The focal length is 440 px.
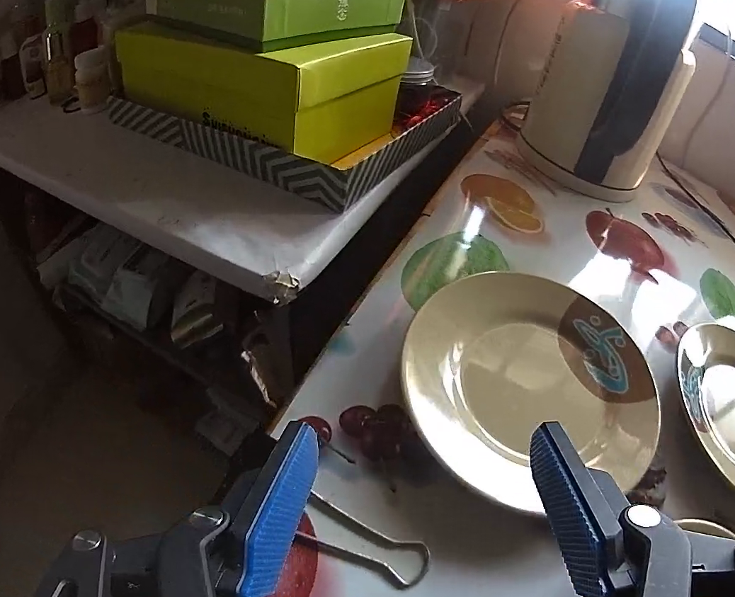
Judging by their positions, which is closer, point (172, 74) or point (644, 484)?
point (644, 484)

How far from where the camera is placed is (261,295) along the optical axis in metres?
0.273

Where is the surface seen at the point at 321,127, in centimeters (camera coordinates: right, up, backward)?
(-3.7, 13.0, -31.2)

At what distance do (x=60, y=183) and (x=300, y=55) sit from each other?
26.0cm

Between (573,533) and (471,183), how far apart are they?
32.5 centimetres

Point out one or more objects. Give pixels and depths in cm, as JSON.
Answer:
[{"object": "binder clip", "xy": [381, 546], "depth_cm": 16.5}]

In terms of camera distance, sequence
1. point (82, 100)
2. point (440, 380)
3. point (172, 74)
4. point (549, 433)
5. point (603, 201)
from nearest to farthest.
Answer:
1. point (549, 433)
2. point (440, 380)
3. point (172, 74)
4. point (603, 201)
5. point (82, 100)

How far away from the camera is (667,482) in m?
0.186

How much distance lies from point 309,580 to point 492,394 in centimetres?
12.8

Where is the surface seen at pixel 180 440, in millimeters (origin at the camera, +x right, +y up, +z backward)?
(-384, -278, -791)

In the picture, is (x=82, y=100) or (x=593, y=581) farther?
(x=82, y=100)

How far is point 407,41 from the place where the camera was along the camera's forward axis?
337 mm

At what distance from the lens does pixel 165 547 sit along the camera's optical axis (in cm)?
6.6

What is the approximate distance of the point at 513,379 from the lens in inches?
8.63

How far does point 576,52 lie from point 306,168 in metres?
0.262

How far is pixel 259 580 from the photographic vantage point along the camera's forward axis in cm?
7.0

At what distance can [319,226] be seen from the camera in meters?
0.302

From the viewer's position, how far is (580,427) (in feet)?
0.661
